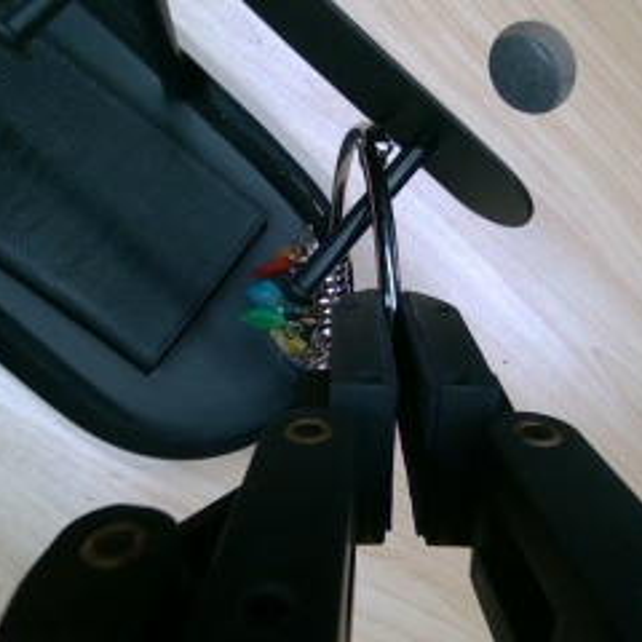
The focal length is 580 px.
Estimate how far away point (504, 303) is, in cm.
31.1
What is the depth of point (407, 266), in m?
0.30
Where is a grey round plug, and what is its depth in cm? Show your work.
Position in the image: (530, 65)
Edge pixels: (490, 68), (576, 68)
Apparent span = 576 - 490 = 86 px
Real span ≈ 4.6 cm
Distance = focal length * real span / apparent span = 580 * 4.6 / 86 = 31.0 cm
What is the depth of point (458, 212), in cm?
30.4
